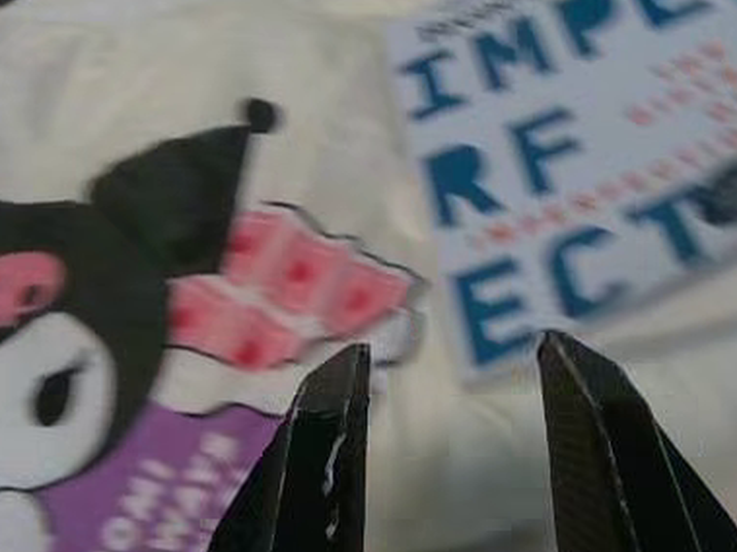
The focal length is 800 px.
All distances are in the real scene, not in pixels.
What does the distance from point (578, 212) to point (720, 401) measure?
0.081 meters

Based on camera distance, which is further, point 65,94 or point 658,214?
point 65,94

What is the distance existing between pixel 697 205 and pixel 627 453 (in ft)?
0.660

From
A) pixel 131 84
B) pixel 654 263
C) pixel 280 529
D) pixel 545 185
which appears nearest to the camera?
pixel 280 529

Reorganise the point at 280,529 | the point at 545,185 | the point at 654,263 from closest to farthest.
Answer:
the point at 280,529 < the point at 654,263 < the point at 545,185

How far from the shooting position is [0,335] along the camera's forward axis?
279 mm

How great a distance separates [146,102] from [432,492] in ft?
0.655

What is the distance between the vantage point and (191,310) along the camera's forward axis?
28.0cm

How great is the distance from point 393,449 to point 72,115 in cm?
20.0

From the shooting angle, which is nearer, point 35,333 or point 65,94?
point 35,333

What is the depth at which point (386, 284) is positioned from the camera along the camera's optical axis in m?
0.290

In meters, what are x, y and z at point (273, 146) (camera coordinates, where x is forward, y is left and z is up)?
(0.325, 0.039, 0.053)

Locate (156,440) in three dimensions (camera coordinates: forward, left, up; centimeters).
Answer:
(25.8, 6.7, -5.2)

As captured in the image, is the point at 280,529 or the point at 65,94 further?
the point at 65,94

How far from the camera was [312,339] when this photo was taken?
27.6cm

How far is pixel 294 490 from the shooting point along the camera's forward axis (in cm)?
8.0

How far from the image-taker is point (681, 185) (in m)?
0.269

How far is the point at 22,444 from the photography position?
0.259 metres

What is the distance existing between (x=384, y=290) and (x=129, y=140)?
12.7 cm

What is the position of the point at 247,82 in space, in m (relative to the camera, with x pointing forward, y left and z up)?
(0.343, 0.052, 0.084)

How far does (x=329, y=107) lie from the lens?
33.9 cm

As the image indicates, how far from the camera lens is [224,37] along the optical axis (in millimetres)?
359
